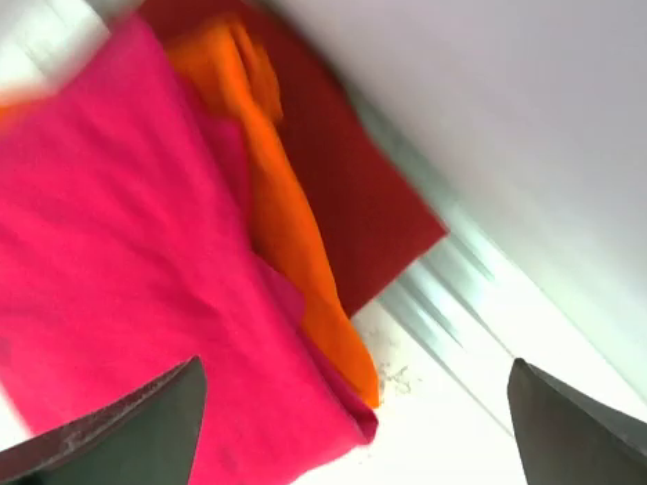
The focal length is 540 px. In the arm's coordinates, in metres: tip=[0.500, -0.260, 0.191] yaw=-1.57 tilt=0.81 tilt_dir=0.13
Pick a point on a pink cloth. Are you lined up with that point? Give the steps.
Pink cloth: at (87, 259)
Where the gripper would land, going straight down: (397, 321)
Error right in the picture ~ -0.139 m
Error up in the picture ~ 0.037 m
Picture right, in the arm's axes = (cos(yaw), sin(yaw)) = (cos(-1.57), sin(-1.57)) = (0.001, -1.000)
Picture up, in the arm's axes = (-sin(yaw), cos(yaw)) = (1.000, 0.001)
Move = error right * picture right + error up * picture up = -0.139 * (0.001, -1.000) + 0.037 * (1.000, 0.001) = (0.037, 0.139) m
Target = tip + move = (0.500, -0.260) + (0.037, 0.139) = (0.537, -0.121) m
Distance to move = sqrt(0.037**2 + 0.139**2) = 0.144 m
Lined up (within 0.02 m)? 0.144 >= 0.02, so no
